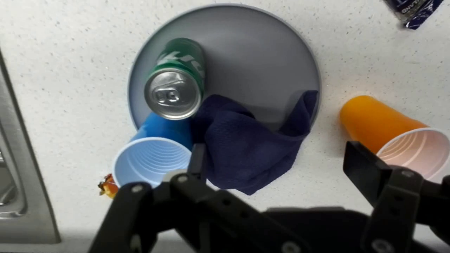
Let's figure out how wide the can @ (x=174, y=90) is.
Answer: 2.0 in.
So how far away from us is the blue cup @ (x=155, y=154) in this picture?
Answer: 12.2 in.
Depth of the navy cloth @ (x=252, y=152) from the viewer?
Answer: 13.3 in.
